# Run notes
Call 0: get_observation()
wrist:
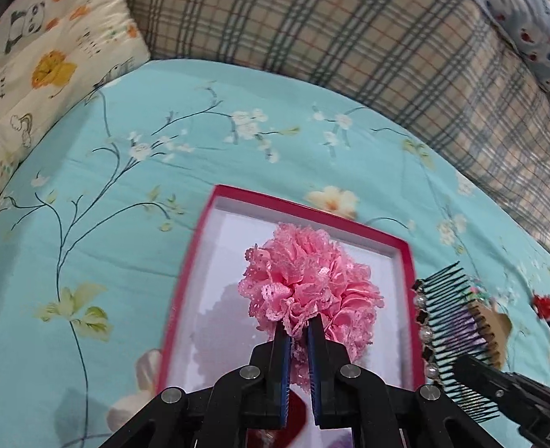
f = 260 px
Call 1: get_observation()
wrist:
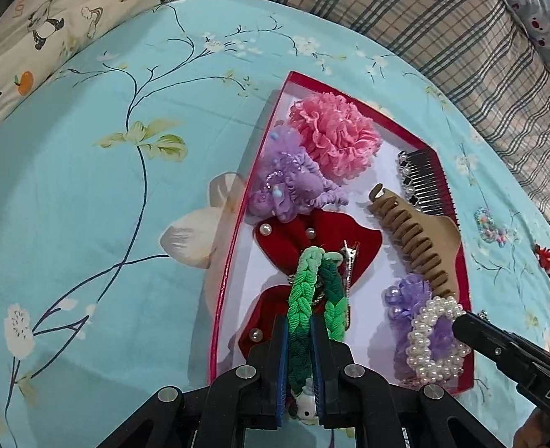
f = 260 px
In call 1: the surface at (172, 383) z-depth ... 4.5 in
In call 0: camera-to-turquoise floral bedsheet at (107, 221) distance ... 8.0 in
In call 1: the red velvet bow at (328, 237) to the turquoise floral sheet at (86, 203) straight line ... 6.9 in
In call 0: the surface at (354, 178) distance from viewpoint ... 13.2 in
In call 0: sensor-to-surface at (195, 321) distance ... 7.0 in
